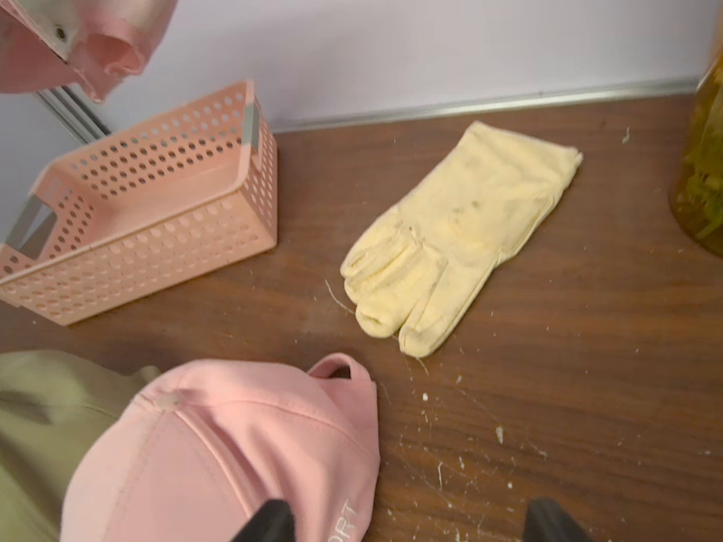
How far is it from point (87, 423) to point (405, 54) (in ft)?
1.508

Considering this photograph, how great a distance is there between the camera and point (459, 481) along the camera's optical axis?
243 millimetres

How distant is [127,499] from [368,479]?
132mm

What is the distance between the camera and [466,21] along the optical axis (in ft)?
1.400

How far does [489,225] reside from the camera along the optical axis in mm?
345

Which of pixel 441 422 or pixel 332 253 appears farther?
pixel 332 253

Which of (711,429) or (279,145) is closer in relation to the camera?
(711,429)

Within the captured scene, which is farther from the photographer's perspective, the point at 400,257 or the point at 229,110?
the point at 229,110

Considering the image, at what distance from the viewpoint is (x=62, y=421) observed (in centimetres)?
27.6

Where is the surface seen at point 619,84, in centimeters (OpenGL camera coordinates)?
(27.4, 18.4, -40.7)

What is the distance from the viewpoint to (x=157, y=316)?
17.14 inches

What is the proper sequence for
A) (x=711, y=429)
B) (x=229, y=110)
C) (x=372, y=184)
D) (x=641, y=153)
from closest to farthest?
(x=711, y=429)
(x=641, y=153)
(x=372, y=184)
(x=229, y=110)

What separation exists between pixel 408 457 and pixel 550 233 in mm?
214

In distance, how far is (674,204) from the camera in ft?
1.003

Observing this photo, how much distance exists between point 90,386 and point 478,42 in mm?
473

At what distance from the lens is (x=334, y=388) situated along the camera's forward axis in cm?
28.7

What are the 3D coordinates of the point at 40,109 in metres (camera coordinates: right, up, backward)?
(-0.512, 0.239, -0.683)

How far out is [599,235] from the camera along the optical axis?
0.318m

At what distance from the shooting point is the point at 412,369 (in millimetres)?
300

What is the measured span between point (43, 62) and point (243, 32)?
0.267 m

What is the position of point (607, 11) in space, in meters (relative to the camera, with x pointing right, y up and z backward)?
(0.235, 0.230, -0.370)

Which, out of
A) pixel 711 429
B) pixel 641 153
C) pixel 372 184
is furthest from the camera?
pixel 372 184

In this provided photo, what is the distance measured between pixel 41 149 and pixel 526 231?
0.762 meters
